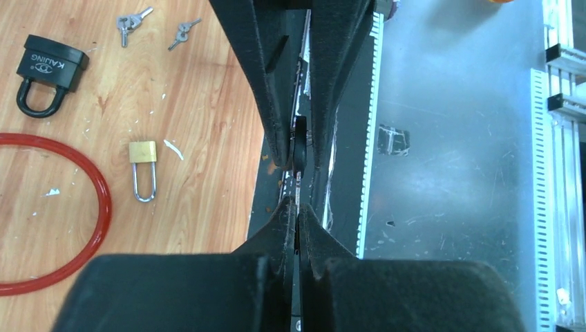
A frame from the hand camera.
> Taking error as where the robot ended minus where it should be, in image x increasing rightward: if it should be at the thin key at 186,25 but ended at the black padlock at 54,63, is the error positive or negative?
Negative.
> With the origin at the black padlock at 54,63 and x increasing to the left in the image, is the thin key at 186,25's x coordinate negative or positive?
Negative.
